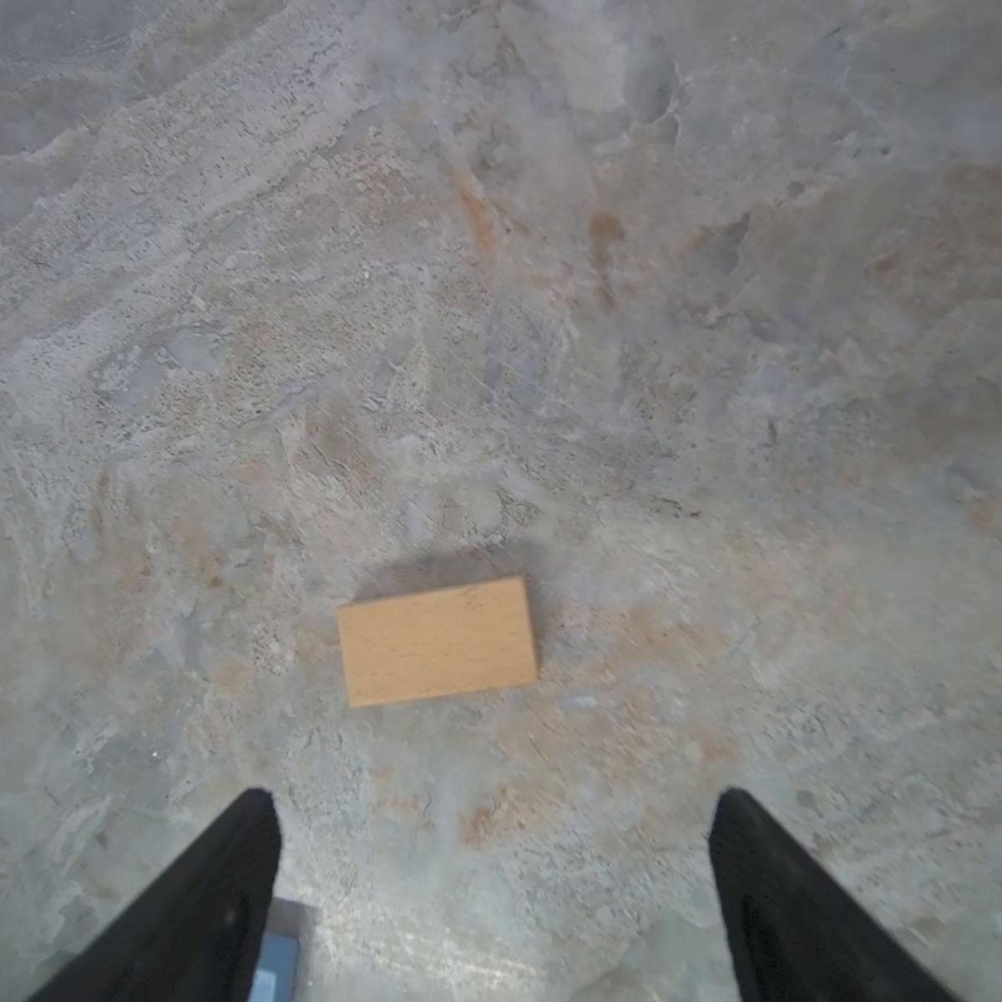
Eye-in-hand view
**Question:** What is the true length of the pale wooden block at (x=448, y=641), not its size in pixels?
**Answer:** ~2.3 inches.

